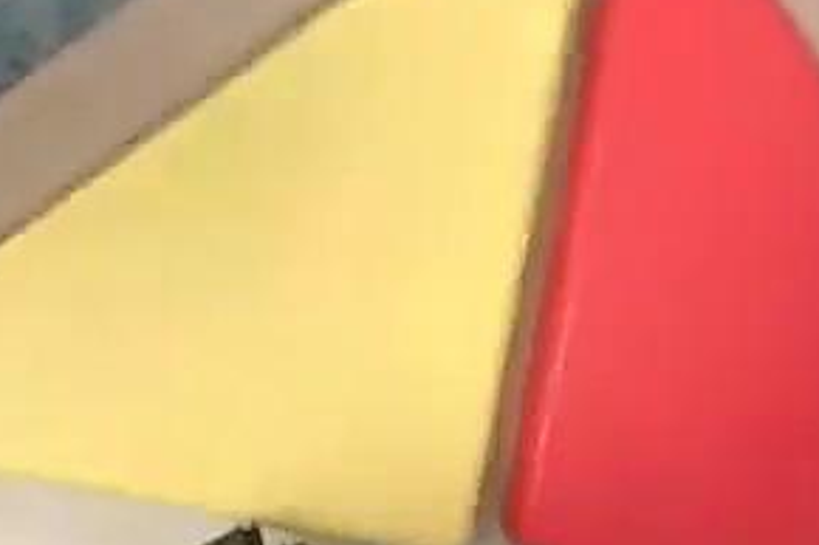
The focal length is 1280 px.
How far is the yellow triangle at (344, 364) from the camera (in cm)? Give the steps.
Actual size ~ 5.2 cm
Endpoints: (171, 123), (467, 536)
Size in pixels = sqrt((467 - 171)**2 + (536 - 123)**2) = 508 px
Depth = focal length * actual size / size in pixels = 1280 * 5.2 / 508 = 13.1 cm
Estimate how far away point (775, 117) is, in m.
0.126
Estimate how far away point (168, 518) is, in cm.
13.6
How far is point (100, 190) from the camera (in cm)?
12.7
